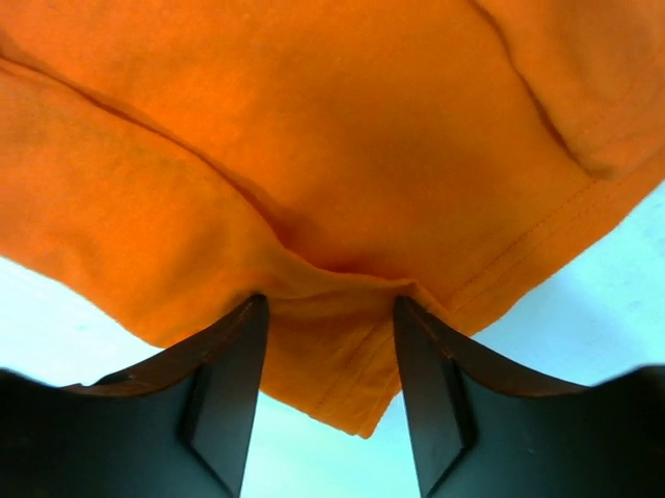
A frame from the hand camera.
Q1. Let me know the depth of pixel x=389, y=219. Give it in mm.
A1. 134 mm

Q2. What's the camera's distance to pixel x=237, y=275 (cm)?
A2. 13.7 cm

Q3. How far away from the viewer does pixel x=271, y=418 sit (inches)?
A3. 7.2 in

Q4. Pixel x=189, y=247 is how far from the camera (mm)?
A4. 132 mm

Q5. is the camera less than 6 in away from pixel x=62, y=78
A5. Yes

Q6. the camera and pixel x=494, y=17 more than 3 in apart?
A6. Yes

